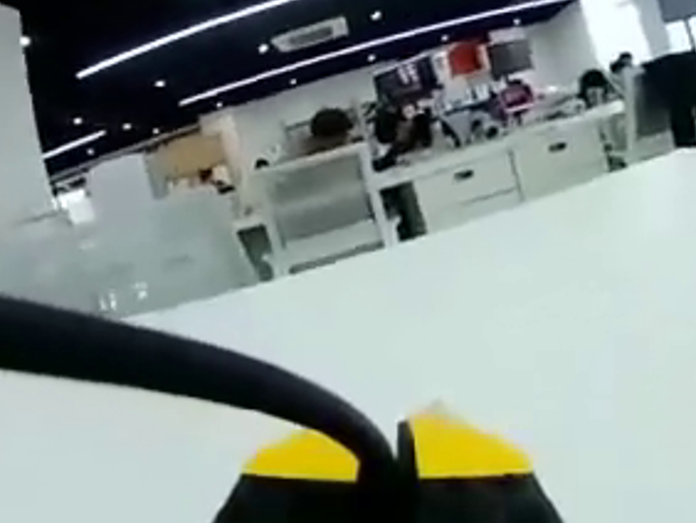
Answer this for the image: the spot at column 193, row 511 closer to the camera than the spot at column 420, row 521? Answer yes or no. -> No
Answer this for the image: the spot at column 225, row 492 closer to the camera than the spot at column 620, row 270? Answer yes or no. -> Yes
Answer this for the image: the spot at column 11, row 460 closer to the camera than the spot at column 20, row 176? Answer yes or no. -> Yes
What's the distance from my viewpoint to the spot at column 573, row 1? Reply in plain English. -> Measured from the camera, the spot at column 573, row 1 is 418.0 centimetres away.
